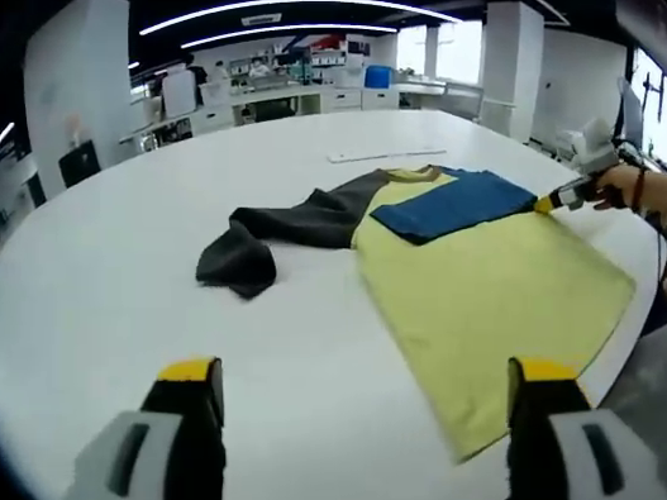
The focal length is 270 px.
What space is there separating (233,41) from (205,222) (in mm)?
6445

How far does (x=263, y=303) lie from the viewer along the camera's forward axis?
0.826ft

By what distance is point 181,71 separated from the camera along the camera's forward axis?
1624 mm

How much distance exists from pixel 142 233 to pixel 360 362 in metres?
0.413

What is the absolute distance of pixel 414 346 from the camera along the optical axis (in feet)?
0.666

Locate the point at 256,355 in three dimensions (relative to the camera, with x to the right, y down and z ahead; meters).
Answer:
(-0.067, 0.088, 0.207)

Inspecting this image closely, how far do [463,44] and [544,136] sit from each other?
8.127 feet

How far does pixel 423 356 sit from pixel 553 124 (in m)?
5.153

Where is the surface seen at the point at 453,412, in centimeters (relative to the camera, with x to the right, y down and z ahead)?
(8.4, 11.8, 15.3)

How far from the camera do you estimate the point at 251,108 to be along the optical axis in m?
2.816

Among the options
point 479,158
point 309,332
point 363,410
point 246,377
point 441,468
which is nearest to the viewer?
point 441,468

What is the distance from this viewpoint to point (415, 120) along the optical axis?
89.7 centimetres

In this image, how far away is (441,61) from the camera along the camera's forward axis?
446.4 centimetres

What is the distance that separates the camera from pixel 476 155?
1.941ft

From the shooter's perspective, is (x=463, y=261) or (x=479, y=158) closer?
(x=463, y=261)

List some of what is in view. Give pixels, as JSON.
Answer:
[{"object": "white table", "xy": [110, 281]}]

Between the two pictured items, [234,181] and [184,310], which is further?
[234,181]

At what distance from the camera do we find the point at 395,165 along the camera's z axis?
527 millimetres
